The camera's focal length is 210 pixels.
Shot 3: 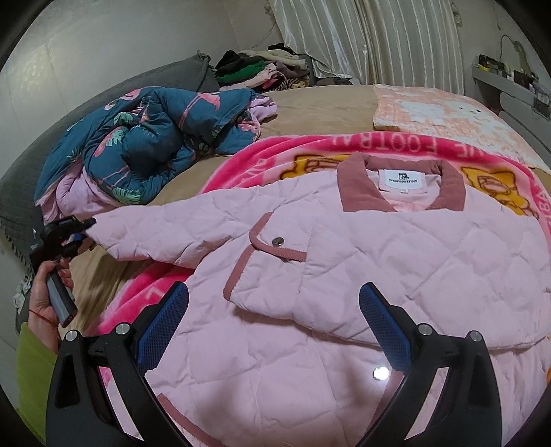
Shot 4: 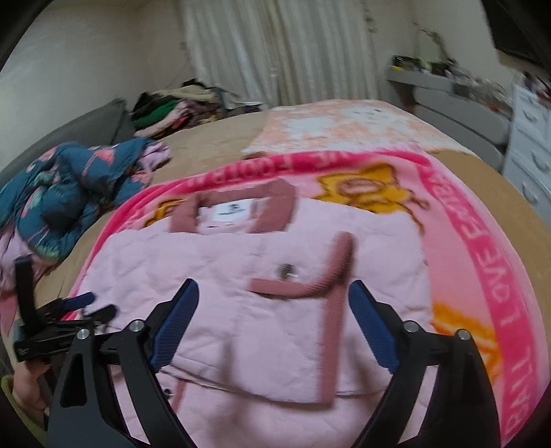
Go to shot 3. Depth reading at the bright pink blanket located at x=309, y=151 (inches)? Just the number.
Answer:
18.9
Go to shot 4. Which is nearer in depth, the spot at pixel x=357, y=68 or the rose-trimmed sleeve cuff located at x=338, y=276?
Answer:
rose-trimmed sleeve cuff located at x=338, y=276
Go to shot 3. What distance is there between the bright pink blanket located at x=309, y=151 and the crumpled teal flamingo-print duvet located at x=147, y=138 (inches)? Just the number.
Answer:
21.3
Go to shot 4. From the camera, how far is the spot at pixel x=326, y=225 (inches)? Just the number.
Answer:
11.1
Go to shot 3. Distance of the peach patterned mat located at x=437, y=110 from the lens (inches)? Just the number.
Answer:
23.3
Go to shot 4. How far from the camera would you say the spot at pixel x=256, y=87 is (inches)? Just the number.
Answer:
83.3
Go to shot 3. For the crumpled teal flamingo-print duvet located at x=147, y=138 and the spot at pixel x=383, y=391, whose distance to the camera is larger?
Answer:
crumpled teal flamingo-print duvet located at x=147, y=138
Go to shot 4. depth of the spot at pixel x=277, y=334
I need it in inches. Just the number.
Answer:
5.8
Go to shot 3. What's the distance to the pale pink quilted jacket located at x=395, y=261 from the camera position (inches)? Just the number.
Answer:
7.3
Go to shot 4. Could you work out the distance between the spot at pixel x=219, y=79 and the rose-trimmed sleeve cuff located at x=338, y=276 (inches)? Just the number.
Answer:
105.4
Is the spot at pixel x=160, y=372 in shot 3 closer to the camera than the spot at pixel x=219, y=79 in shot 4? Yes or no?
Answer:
Yes.
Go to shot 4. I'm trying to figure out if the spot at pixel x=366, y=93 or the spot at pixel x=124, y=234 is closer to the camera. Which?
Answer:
spot at pixel x=124, y=234
